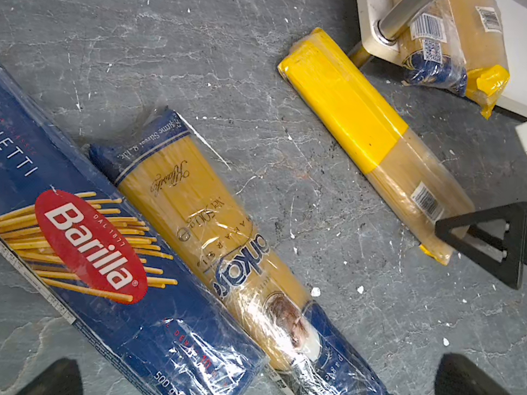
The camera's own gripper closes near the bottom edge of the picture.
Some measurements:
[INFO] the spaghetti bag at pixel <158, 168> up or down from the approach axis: down
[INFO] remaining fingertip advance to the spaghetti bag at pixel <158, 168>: 18.0cm
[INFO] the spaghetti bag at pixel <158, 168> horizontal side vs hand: left
